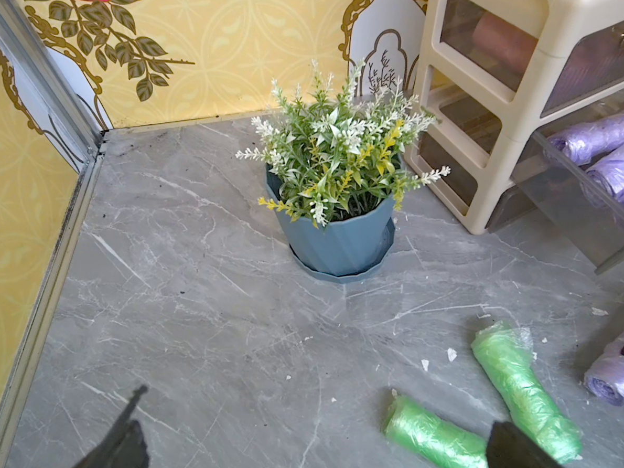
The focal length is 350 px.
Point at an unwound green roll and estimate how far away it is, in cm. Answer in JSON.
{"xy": [428, 436], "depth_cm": 29.3}
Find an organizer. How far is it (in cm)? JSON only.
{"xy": [557, 18], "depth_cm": 24.6}
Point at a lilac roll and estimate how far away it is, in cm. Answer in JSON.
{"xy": [620, 379], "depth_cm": 29.5}
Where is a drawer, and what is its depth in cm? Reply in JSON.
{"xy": [596, 221], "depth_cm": 29.3}
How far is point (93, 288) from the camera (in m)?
0.434
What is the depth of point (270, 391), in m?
0.353
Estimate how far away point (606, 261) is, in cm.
29.6
